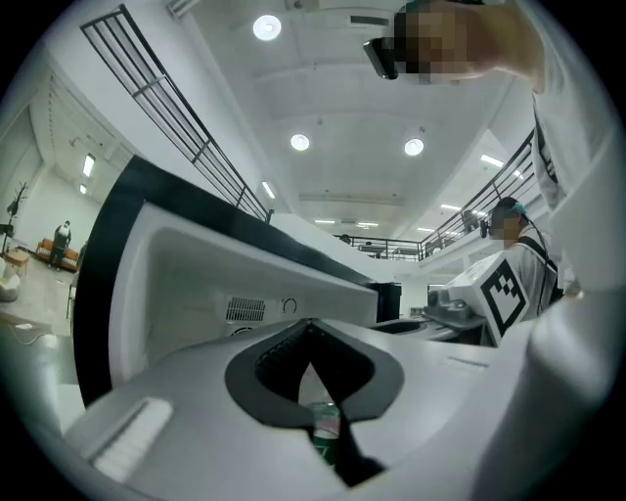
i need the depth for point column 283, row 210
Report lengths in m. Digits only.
7.434
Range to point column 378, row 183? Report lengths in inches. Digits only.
217.6
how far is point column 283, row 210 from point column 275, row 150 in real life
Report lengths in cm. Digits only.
320.7
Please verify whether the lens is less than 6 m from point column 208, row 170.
yep
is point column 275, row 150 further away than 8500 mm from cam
nope
